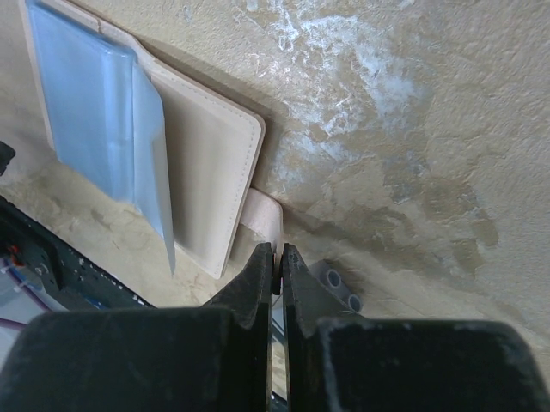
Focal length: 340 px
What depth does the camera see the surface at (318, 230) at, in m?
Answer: 0.157 m
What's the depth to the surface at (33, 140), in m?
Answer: 0.253 m
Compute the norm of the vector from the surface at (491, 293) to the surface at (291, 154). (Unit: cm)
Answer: 9.6 cm
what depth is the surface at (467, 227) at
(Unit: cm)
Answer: 12.1 cm
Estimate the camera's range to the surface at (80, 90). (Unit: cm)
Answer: 17.1 cm
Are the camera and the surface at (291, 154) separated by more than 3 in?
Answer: Yes
